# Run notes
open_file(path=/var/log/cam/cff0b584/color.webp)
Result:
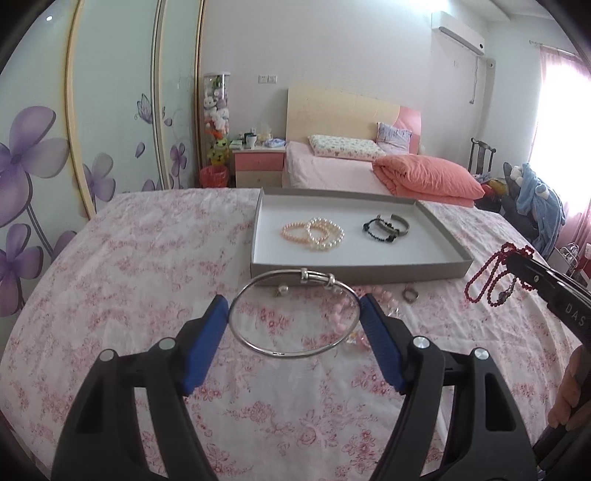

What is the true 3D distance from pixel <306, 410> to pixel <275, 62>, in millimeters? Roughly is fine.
2359 millimeters
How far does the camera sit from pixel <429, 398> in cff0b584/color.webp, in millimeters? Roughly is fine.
Estimated at 43 millimeters.
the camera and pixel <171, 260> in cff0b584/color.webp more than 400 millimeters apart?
No.
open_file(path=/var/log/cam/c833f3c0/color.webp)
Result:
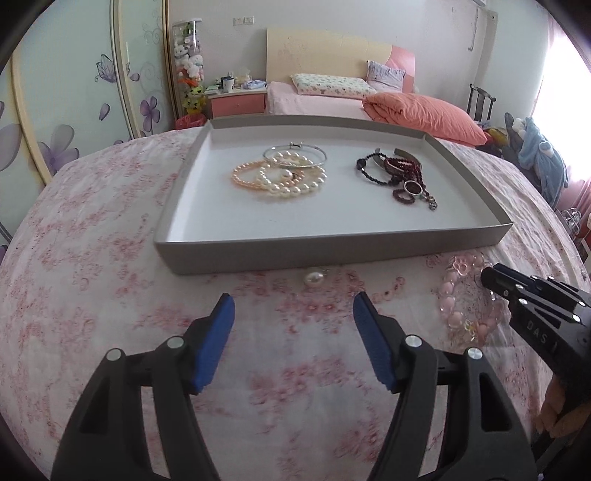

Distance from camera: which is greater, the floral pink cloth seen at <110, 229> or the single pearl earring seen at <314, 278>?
It's the floral pink cloth.
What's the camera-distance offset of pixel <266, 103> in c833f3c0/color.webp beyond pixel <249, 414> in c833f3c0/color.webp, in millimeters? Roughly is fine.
The gap is 1432 millimeters.
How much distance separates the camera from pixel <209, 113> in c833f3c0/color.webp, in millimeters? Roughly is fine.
Roughly 1629 millimeters from the viewpoint.
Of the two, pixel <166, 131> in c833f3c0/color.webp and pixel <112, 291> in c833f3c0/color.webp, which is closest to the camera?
Going with pixel <112, 291> in c833f3c0/color.webp.
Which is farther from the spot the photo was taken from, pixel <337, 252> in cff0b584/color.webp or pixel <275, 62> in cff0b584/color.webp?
Pixel <275, 62> in cff0b584/color.webp is the more distant one.
